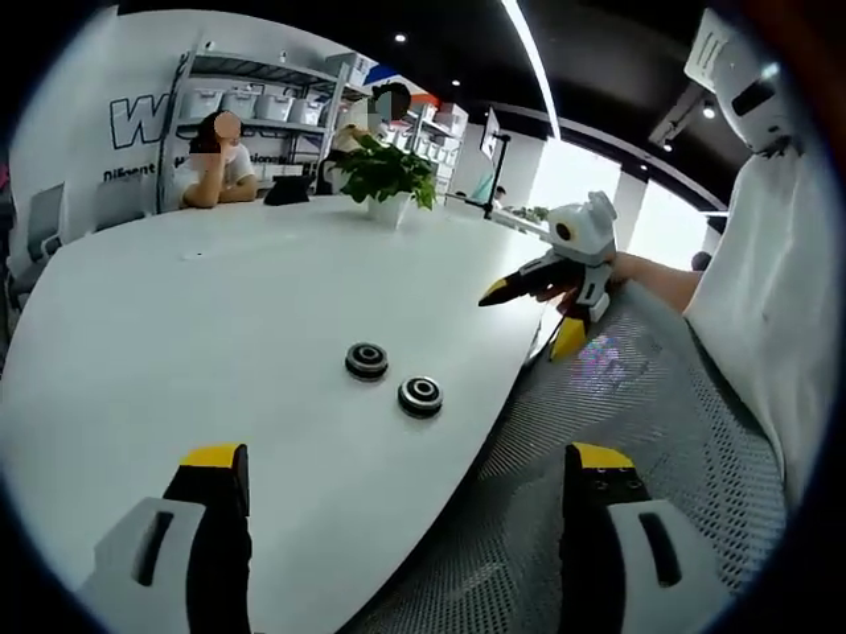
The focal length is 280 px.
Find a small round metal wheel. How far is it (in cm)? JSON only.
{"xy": [418, 395], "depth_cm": 25.2}
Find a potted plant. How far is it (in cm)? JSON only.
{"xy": [389, 177], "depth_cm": 82.2}
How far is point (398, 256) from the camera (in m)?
0.640
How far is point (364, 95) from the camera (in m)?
2.270
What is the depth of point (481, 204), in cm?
207.7
